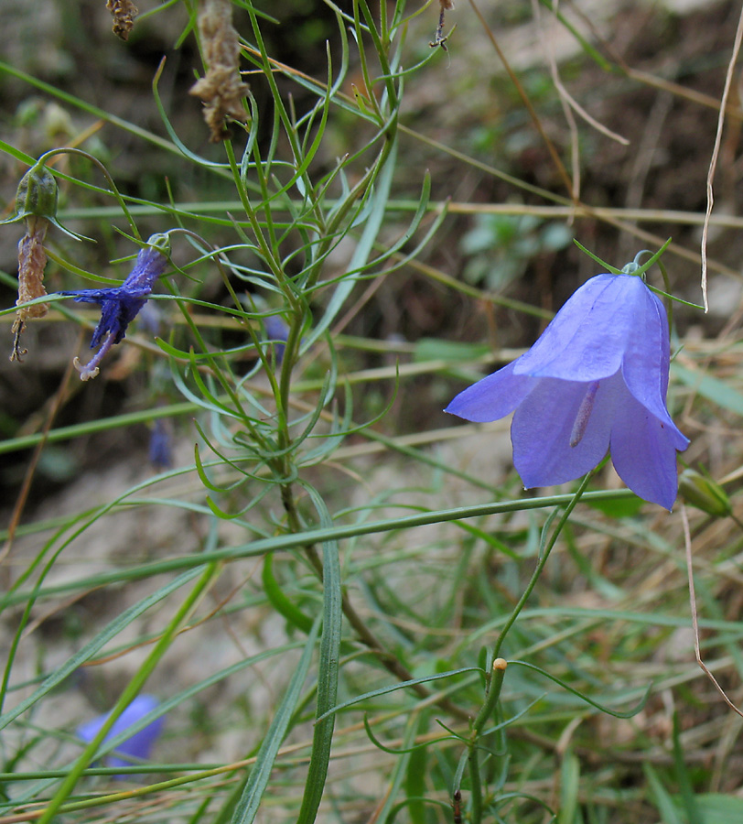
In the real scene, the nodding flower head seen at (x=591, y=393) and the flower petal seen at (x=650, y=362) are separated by 0.8 centimetres, point to point.
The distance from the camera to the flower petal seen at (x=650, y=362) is 8.6 centimetres.
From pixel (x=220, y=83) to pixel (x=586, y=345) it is 4.1 centimetres.
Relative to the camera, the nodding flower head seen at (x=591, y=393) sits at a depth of 9.2 centimetres.
